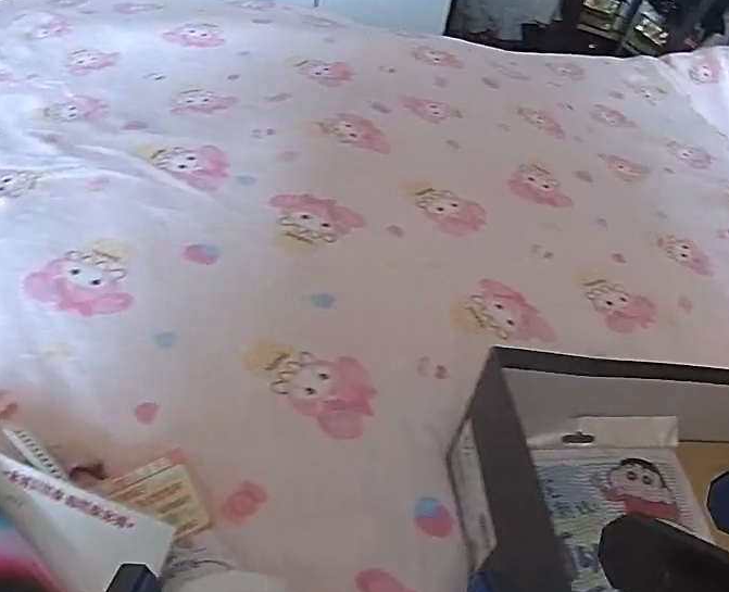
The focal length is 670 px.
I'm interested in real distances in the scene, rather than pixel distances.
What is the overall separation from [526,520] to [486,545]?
0.052 meters

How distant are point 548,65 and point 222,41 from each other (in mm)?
620

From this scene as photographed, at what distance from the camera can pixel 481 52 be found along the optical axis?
1.149 m

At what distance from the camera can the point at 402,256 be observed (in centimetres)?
63.2

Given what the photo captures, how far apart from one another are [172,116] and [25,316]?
14.56 inches

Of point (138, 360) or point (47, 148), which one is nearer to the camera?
point (138, 360)

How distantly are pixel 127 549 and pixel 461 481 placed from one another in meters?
0.225

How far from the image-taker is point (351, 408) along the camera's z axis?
471 mm

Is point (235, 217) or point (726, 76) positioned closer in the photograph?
point (235, 217)

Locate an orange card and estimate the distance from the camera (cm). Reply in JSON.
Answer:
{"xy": [160, 495], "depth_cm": 37.3}

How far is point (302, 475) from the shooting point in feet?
1.371

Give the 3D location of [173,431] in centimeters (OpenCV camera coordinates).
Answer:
(-12.4, 8.7, 41.6)

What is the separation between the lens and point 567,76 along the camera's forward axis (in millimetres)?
1191

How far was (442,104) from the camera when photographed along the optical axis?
36.45 inches

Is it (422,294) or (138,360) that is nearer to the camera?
(138,360)

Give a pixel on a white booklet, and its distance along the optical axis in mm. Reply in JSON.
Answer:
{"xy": [84, 517], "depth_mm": 330}

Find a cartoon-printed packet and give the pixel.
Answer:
(605, 506)

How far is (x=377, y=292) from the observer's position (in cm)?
58.2

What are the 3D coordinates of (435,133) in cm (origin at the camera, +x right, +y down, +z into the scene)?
(9.3, -21.3, 85.1)

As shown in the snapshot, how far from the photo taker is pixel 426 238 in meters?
0.665

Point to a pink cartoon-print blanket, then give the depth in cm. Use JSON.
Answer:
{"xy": [268, 191], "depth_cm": 66.5}

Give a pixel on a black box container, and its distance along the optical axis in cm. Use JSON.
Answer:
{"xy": [638, 381], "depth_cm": 46.8}
